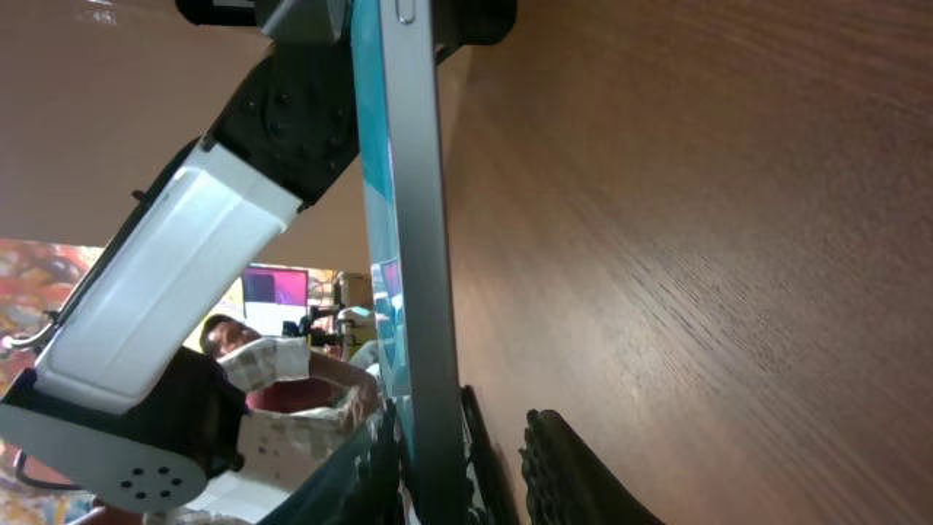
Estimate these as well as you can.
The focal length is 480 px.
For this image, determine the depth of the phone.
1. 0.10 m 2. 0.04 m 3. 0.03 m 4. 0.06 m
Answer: 4
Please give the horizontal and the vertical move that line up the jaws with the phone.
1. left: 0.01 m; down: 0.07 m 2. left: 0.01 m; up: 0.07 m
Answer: 2
